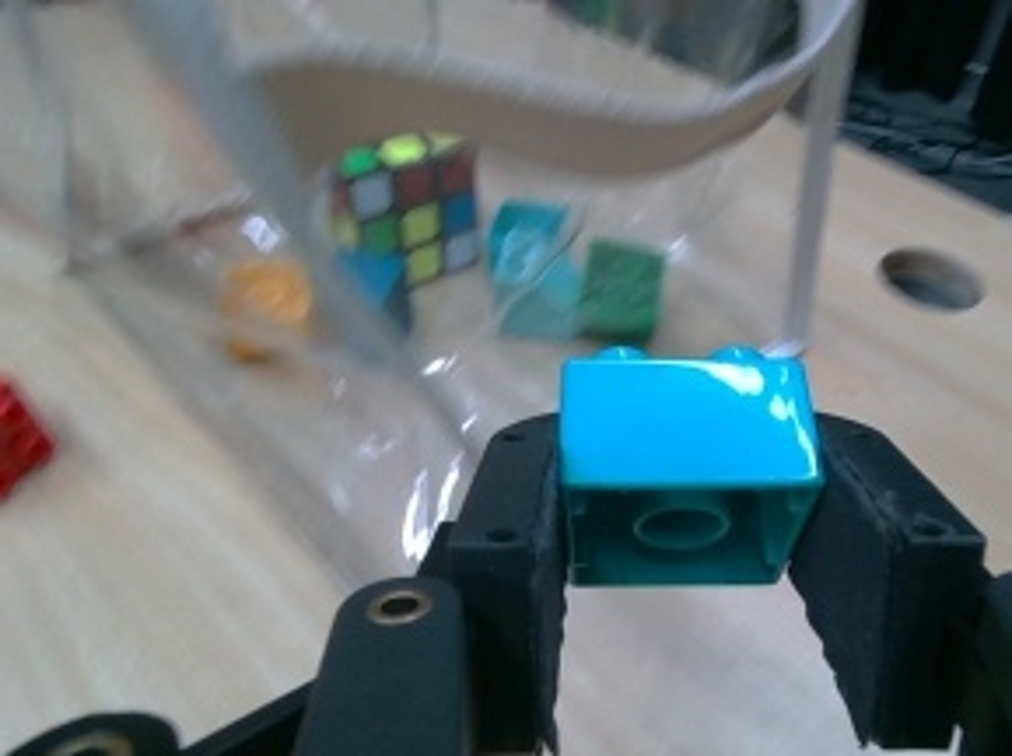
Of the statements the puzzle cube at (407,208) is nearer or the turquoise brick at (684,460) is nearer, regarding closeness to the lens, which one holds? the turquoise brick is nearer
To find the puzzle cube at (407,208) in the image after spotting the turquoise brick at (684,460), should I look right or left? left
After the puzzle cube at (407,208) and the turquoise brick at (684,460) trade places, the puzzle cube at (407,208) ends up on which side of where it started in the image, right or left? right
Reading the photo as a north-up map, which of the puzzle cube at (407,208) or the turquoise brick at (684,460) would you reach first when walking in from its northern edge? the puzzle cube
